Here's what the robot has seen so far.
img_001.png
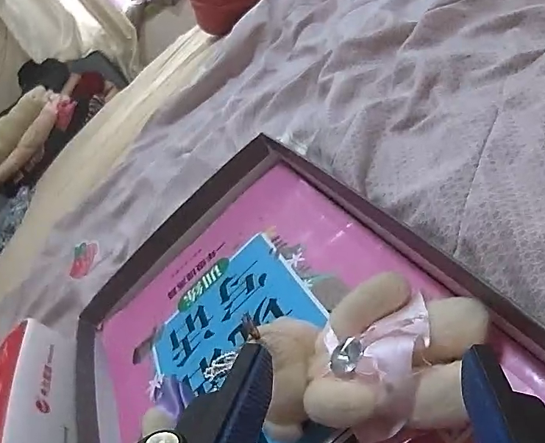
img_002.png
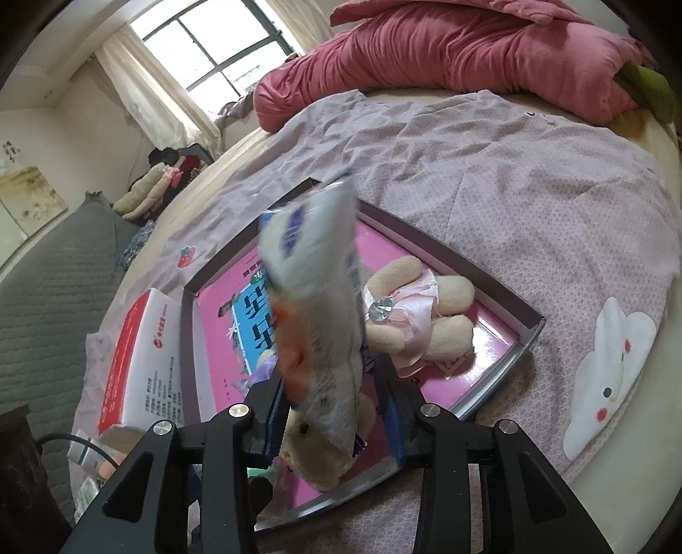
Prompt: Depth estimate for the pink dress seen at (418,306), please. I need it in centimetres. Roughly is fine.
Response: 13 centimetres.

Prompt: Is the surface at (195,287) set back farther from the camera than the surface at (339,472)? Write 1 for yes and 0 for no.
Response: 1

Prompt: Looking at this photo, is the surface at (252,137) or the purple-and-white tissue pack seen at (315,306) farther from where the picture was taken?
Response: The surface at (252,137).

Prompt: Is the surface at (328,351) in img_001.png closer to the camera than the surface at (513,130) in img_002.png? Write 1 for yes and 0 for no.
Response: 1

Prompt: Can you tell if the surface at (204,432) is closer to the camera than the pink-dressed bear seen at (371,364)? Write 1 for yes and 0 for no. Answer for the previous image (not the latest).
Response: 1

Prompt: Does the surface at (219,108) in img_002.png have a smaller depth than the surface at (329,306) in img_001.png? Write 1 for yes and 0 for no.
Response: 0

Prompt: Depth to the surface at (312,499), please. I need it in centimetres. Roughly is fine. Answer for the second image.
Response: 12 centimetres.

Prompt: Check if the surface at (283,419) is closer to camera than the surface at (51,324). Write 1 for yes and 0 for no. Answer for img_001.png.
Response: 1

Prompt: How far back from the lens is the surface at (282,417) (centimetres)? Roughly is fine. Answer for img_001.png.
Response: 17 centimetres.

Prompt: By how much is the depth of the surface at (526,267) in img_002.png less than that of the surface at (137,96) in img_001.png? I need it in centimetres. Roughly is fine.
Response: 118 centimetres.

